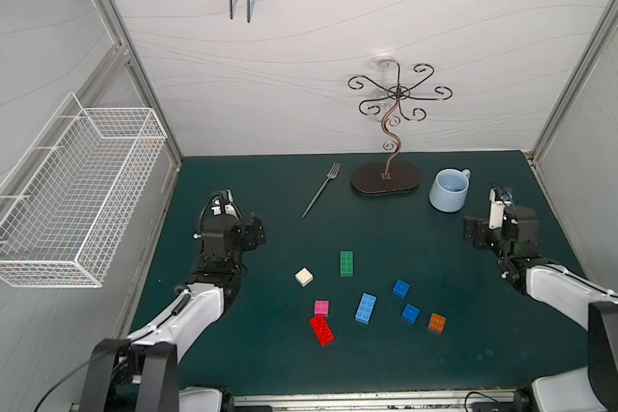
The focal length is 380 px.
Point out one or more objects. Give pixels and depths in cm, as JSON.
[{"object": "blue square lego brick", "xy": [401, 288], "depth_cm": 92.7}, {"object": "white wire basket", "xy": [59, 219], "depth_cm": 68.8}, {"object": "green long lego brick", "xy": [346, 257], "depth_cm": 99.2}, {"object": "silver metal fork", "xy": [334, 171], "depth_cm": 119.3}, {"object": "brown metal mug tree", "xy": [377, 178], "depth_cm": 116.8}]
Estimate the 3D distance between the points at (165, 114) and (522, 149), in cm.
115.2
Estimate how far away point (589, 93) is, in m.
1.03
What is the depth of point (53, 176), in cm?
69.5
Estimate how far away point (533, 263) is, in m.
0.69
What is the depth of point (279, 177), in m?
1.18
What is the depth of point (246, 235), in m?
0.81
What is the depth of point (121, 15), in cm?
90.8
